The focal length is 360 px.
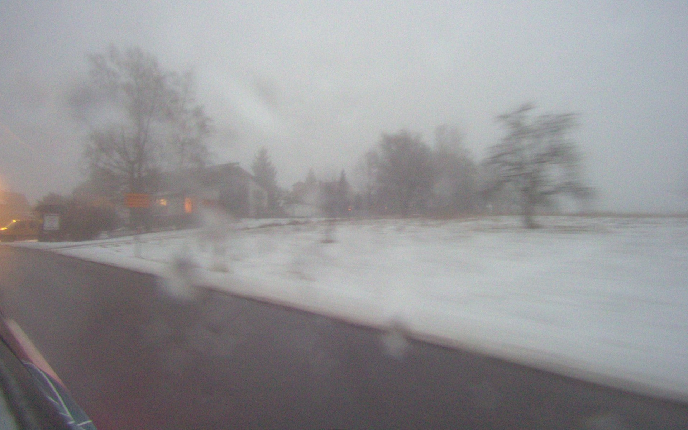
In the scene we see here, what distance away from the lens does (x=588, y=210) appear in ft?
65.6

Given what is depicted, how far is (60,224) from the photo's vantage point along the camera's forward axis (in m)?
27.9

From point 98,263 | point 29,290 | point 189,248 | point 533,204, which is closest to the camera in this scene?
point 29,290

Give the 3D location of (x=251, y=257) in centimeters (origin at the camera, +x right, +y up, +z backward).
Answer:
(-353, -172, -1444)

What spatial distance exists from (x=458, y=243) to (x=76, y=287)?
12370mm

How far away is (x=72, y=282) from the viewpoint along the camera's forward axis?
345 inches

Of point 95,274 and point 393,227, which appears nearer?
point 95,274

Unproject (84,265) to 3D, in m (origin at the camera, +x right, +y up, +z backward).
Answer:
(-9.19, -1.81, -12.91)

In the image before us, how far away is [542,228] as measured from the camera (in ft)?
75.9

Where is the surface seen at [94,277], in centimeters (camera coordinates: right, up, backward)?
(-652, -165, -956)

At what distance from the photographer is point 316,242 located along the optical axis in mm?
19392

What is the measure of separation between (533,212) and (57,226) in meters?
34.7

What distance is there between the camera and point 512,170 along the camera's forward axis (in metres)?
24.5

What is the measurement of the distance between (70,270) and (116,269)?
4.85 feet

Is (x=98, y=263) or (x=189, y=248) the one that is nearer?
(x=98, y=263)

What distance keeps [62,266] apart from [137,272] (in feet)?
13.2

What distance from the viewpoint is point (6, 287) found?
26.3 ft

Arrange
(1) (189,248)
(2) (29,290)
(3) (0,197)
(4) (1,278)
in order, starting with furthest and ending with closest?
(1) (189,248)
(4) (1,278)
(2) (29,290)
(3) (0,197)

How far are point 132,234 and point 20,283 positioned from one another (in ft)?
91.8

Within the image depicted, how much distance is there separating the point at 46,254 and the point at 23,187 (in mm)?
20909

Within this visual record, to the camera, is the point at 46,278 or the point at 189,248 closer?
the point at 46,278

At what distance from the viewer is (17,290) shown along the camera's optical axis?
757cm

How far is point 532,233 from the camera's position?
1919cm
